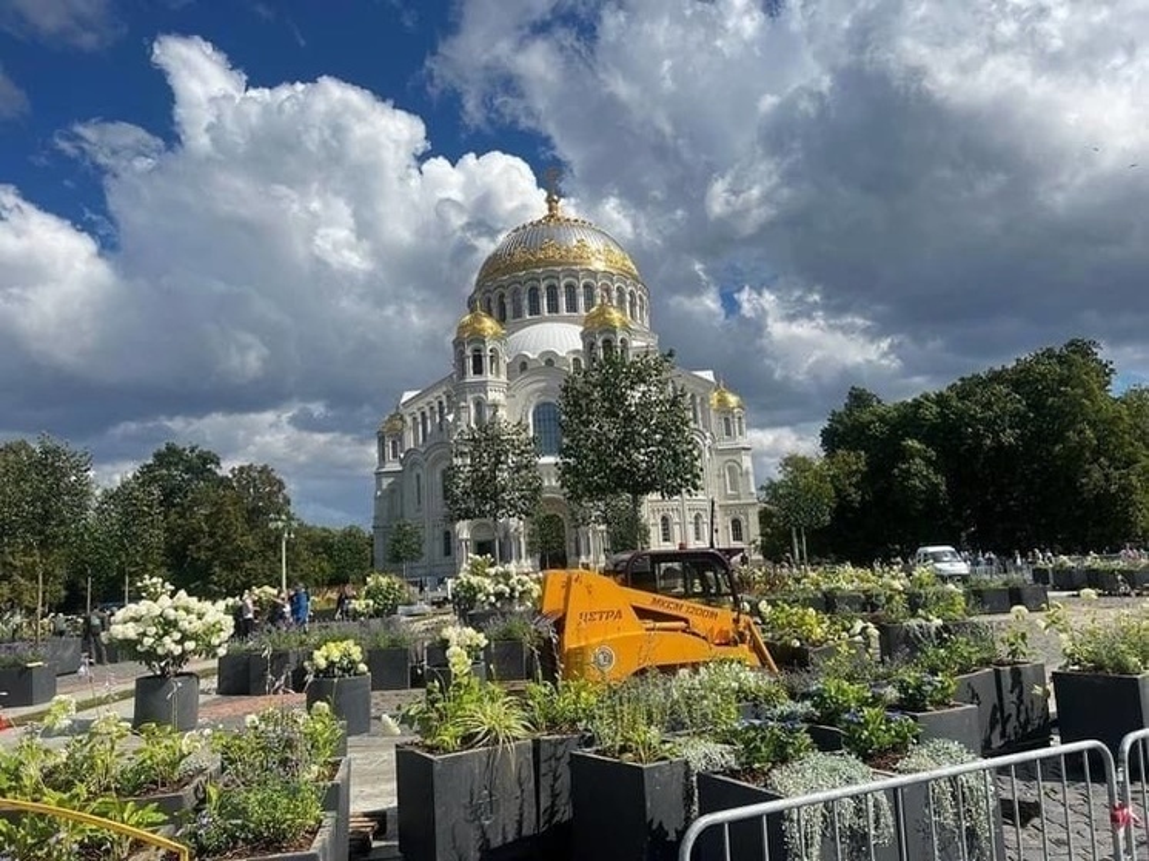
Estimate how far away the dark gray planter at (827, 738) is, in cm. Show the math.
Edges: (807, 732), (842, 732)
True size ≈ 21.1 cm
Size in pixels = 842 - 807 = 35 px
Focal length ≈ 900 px
Distance = focal length · true size / size in pixels = 900 · 21.1 / 35 = 542.6 cm
